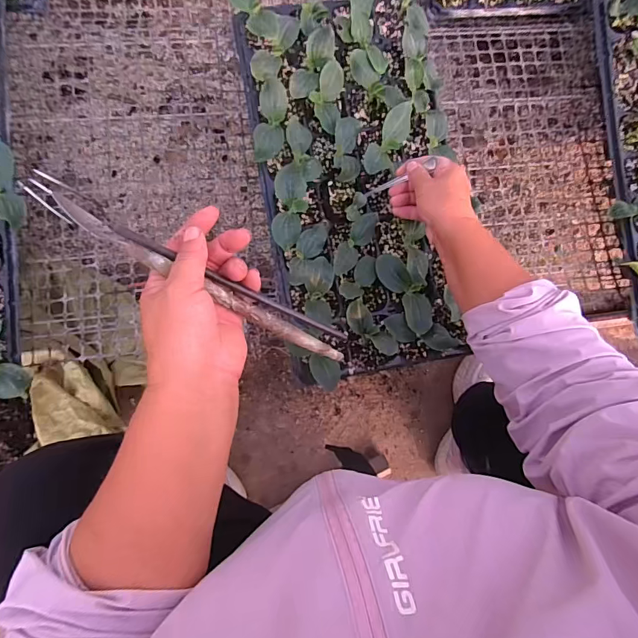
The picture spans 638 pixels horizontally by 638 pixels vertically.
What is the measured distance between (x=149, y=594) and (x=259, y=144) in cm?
44.3

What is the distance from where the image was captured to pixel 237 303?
30.0 centimetres

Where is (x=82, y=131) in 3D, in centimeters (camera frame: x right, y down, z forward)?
(-44.4, -35.4, 75.9)

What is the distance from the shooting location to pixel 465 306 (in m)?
0.387

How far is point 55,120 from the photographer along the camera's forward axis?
0.757 metres

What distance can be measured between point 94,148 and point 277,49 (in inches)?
17.28

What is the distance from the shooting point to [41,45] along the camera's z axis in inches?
31.12

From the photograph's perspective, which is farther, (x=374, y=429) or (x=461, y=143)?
(x=461, y=143)

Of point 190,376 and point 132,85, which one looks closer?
point 190,376

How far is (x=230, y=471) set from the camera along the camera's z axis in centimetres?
68.0

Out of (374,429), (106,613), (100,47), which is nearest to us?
(106,613)

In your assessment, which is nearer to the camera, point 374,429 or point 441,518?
point 441,518

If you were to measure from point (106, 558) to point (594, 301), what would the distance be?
845 mm

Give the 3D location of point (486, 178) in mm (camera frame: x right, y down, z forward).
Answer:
(343, -290, 833)

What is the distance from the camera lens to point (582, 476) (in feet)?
0.813

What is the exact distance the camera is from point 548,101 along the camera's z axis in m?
0.853

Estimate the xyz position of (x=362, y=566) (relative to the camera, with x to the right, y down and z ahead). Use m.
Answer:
(0.021, 0.119, 0.202)

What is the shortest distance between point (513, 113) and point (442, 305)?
2.058 ft

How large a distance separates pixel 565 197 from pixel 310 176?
0.626 metres

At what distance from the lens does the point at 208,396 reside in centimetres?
24.3

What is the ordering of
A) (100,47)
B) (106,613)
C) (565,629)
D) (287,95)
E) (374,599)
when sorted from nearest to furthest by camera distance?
(565,629) < (374,599) < (106,613) < (287,95) < (100,47)

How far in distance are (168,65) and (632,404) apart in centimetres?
92.5

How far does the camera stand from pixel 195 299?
0.821 ft
